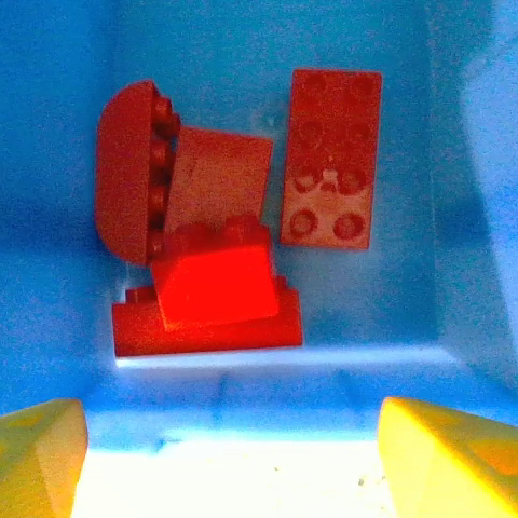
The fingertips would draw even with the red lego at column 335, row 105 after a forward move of 8.6 centimetres.
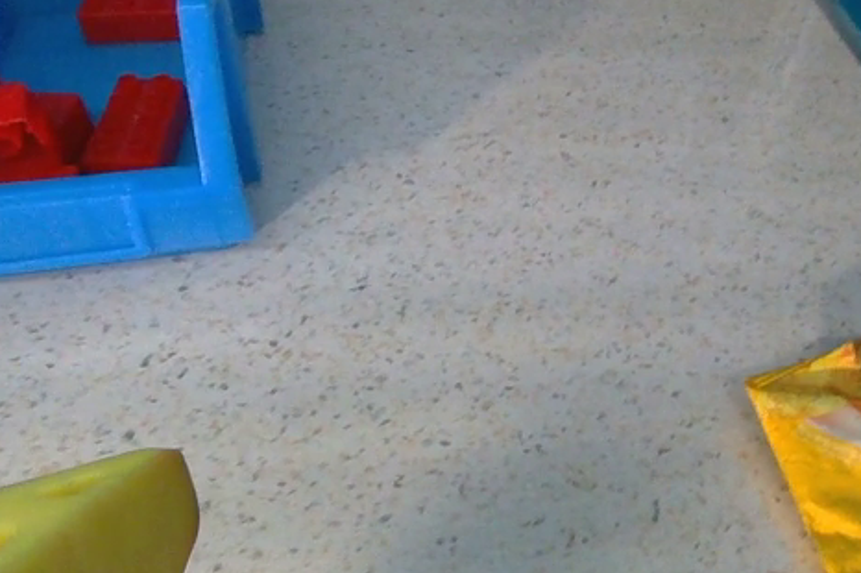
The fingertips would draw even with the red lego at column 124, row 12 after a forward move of 34.8 centimetres.
